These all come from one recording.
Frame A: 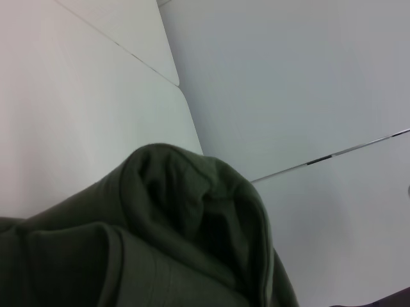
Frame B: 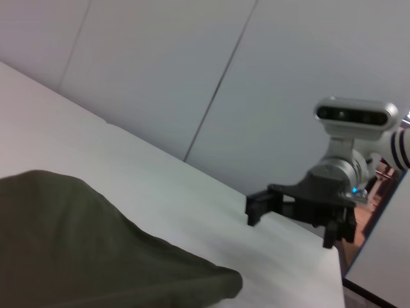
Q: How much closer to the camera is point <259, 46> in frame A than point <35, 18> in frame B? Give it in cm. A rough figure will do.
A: 32 cm
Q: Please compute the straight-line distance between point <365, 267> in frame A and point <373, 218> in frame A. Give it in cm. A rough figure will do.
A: 8 cm
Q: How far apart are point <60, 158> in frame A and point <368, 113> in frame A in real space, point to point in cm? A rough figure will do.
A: 50 cm
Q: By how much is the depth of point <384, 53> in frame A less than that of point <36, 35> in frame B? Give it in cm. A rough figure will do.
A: 40 cm
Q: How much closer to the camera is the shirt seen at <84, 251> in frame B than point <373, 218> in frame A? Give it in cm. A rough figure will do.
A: 25 cm
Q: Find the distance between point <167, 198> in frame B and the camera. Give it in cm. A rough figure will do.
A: 63 cm
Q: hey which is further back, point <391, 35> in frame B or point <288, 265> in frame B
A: point <391, 35> in frame B
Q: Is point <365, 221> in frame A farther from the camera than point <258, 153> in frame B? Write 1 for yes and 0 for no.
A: 0
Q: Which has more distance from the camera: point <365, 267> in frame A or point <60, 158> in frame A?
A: point <365, 267> in frame A
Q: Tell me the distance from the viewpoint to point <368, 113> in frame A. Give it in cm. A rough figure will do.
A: 63 cm
